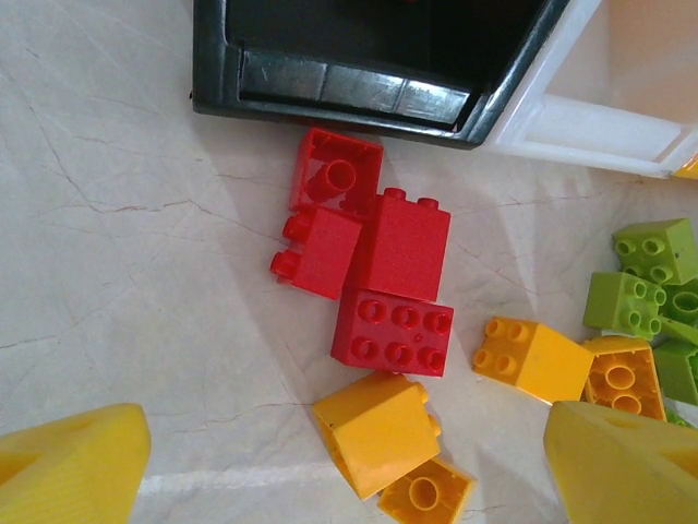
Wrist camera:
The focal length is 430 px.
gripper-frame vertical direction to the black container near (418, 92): up
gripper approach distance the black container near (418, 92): 11cm
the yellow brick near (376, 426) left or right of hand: right
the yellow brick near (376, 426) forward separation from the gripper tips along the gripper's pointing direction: 5cm
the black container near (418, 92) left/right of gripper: right
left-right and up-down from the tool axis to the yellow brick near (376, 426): 1cm right and 6cm down
